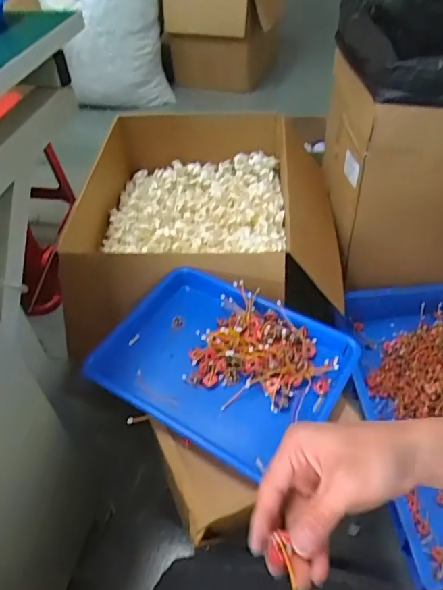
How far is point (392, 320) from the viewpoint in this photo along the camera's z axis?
3.678ft

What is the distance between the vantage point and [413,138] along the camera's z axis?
0.863m

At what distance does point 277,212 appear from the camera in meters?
1.156

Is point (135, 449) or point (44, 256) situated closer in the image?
point (135, 449)

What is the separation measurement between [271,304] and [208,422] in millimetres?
202

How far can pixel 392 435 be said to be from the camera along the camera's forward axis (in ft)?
1.152

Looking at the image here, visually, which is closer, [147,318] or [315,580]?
[315,580]

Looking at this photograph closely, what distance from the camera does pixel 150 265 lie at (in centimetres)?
83.7

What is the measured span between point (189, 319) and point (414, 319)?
0.613 m

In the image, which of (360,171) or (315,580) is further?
(360,171)

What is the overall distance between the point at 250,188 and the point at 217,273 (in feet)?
1.563

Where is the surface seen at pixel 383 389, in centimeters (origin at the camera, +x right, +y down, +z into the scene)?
(34.0, 19.7, 102.2)

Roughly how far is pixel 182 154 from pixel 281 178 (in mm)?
299

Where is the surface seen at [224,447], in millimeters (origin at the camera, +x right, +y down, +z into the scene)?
(4, 195, 631)

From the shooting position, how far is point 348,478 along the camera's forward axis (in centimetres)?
33.2

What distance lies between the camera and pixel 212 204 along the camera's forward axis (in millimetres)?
1243

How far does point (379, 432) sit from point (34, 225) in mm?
1383

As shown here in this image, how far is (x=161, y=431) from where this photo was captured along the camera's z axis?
65.8 cm

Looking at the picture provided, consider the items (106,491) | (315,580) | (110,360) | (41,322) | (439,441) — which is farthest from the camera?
(41,322)

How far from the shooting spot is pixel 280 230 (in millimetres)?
1080

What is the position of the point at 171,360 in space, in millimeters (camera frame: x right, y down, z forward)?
(-73, 95, 718)

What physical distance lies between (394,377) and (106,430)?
60.0 centimetres

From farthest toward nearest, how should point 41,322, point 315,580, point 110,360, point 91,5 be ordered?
point 91,5 > point 41,322 > point 110,360 > point 315,580
